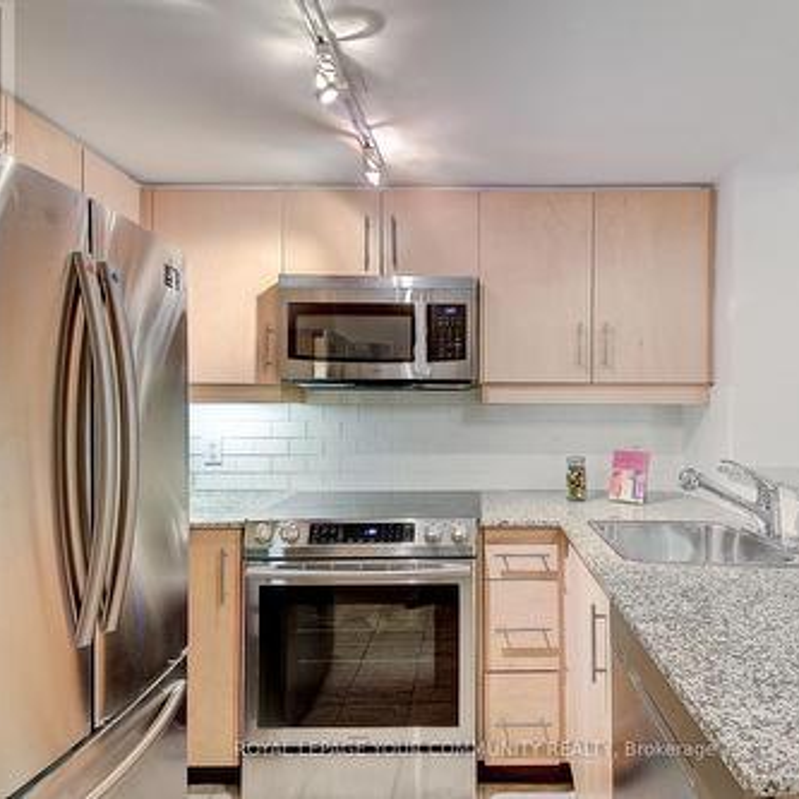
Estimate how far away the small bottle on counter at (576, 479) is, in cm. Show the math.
Edges: (576, 456), (576, 501)
Physical size ≈ 18.9 cm
Apparent size = 501 - 456 = 45 px
Focal length ≈ 660 px
Depth = focal length × physical size / apparent size = 660 × 18.9 / 45 = 277.2 cm
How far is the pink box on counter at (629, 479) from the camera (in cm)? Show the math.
Edges: (628, 448), (628, 503)
Physical size ≈ 22.3 cm
Apparent size = 503 - 448 = 55 px
Depth = focal length × physical size / apparent size = 660 × 22.3 / 55 = 267.6 cm
